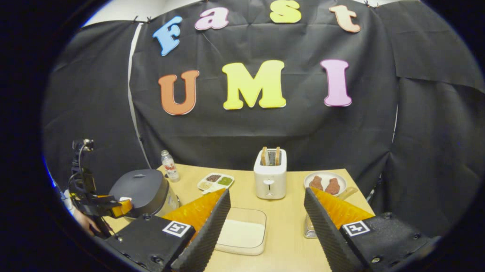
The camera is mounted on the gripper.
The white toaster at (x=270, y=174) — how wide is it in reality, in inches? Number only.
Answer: 4.6
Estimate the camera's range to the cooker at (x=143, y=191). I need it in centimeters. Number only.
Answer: 32.3
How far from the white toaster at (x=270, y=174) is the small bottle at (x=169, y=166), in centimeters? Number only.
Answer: 51.1
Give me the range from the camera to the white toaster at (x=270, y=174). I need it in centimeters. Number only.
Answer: 53.8
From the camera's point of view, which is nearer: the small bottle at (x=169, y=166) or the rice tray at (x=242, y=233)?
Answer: rice tray
